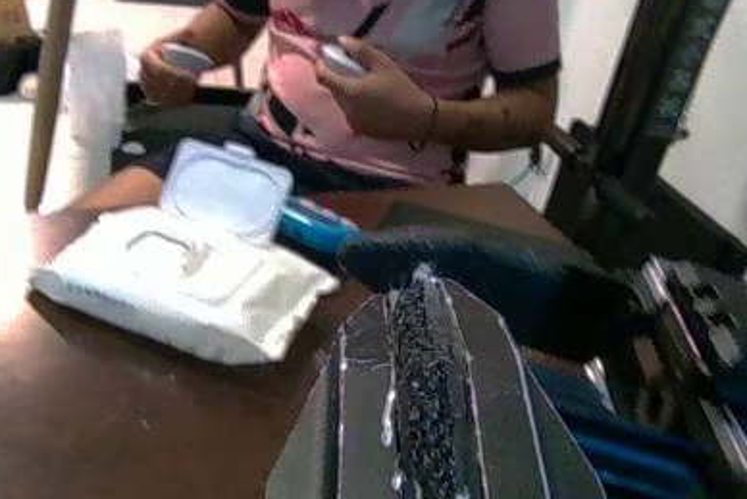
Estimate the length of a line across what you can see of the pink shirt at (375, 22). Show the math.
Actual span ~ 35.7 cm
Edges: (268, 24), (557, 19)
Span in pixels = sqrt((557 - 268)**2 + (24 - 19)**2) = 289 px
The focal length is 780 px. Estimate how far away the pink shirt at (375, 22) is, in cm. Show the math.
Distance = focal length * actual span / span in pixels = 780 * 35.7 / 289 = 96.4 cm
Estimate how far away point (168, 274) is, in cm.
44.9
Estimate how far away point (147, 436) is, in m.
0.383
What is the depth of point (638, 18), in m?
0.872
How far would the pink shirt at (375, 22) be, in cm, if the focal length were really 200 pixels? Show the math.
Distance = focal length * actual span / span in pixels = 200 * 35.7 / 289 = 24.7 cm
